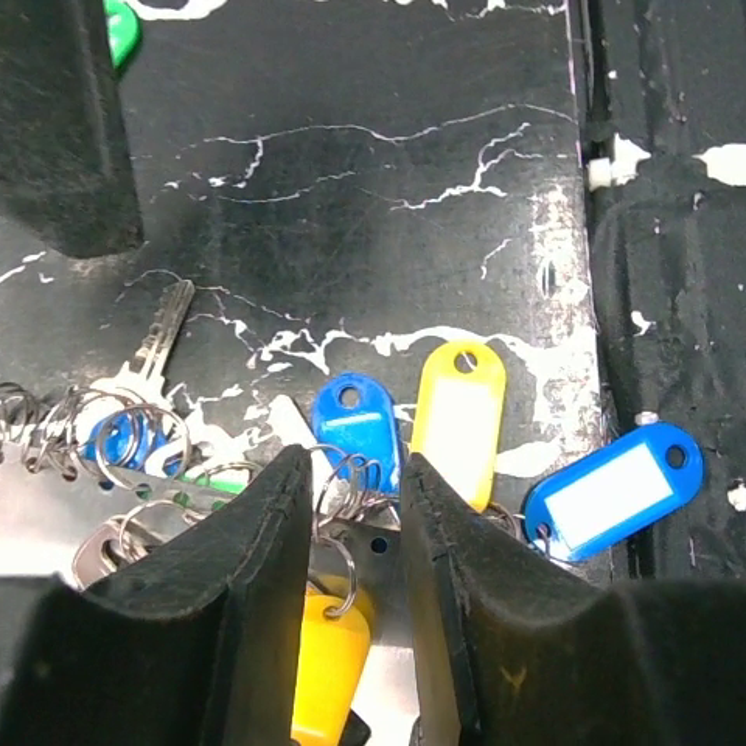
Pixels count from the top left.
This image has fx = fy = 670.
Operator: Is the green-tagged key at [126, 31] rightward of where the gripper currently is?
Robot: no
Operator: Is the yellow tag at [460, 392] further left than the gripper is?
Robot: no
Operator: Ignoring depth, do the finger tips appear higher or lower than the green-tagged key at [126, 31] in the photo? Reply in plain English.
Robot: The finger tips are lower in the photo.
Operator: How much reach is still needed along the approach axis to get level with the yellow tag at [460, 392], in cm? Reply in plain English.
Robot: 2.7 cm more.
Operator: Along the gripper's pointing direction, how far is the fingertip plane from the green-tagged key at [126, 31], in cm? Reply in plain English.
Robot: Something like 13.1 cm.
